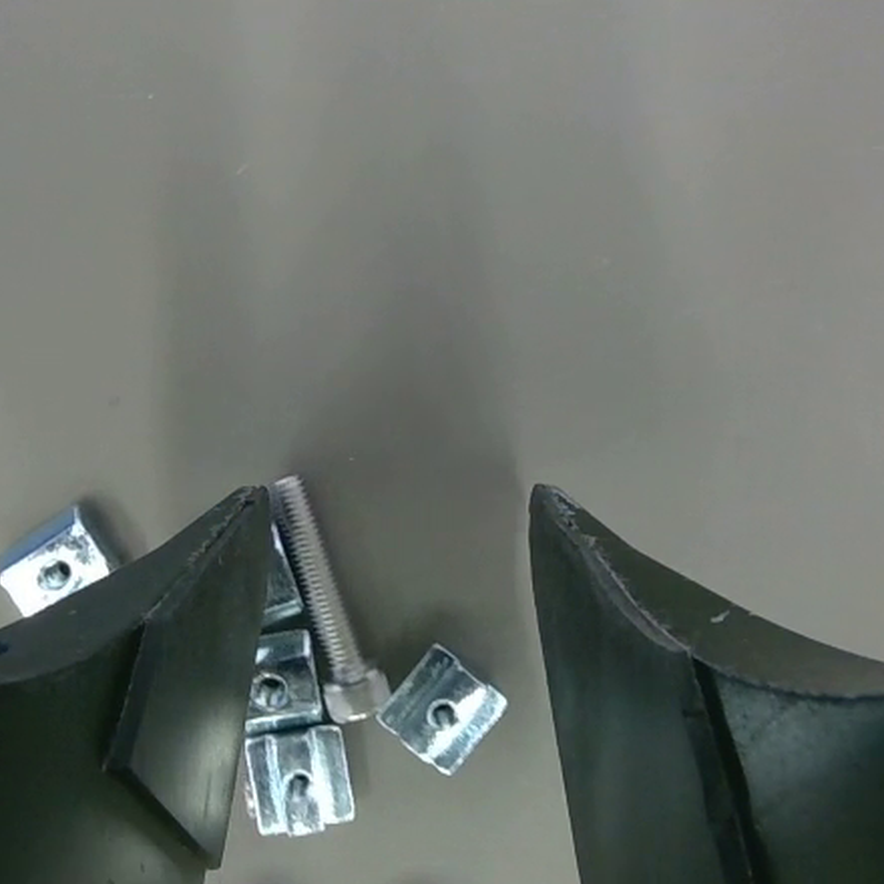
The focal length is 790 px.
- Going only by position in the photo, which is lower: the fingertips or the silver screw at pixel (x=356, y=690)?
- the silver screw at pixel (x=356, y=690)
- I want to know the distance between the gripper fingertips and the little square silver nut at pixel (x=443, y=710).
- approximately 0.043 meters
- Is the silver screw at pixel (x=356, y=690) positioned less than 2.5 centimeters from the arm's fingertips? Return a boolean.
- false
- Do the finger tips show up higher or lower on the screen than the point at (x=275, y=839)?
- higher
